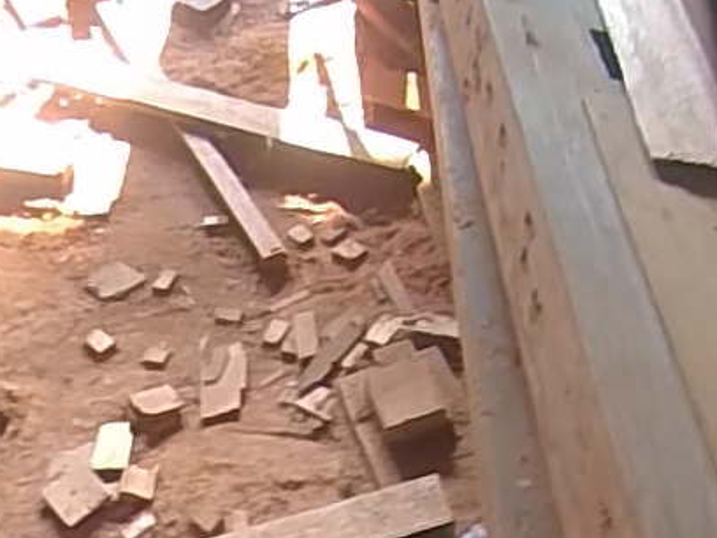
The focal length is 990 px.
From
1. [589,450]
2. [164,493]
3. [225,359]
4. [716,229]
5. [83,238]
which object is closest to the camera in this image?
[589,450]

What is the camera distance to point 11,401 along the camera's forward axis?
877mm

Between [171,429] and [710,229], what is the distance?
20.30 inches

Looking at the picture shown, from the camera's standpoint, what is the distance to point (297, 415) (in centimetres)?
83.1

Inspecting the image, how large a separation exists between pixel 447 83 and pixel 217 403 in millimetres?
371

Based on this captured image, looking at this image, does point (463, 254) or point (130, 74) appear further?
point (130, 74)

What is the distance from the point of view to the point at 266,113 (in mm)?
1100

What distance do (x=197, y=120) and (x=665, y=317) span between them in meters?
0.773

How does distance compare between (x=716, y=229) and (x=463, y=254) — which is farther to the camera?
(x=463, y=254)

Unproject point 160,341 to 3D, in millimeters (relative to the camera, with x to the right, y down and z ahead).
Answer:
(-180, 66, 917)

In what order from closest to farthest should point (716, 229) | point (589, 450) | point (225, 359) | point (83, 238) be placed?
point (589, 450)
point (716, 229)
point (225, 359)
point (83, 238)

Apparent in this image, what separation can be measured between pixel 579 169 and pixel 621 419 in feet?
0.505

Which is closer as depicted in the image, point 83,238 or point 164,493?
point 164,493

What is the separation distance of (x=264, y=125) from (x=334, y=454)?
0.425 metres

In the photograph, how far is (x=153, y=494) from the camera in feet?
2.584

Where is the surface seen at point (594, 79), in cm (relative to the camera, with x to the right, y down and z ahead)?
(13.2, -10.6, 55.0)

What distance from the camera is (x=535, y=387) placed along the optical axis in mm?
435

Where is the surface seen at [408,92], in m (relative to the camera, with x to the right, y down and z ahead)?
(0.054, -0.190, 1.061)

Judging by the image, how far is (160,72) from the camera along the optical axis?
49.31 inches

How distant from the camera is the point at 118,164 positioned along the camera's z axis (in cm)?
112.3

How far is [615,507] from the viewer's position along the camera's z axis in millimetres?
360

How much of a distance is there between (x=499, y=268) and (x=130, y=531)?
41.8cm

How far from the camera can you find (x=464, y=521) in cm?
73.5
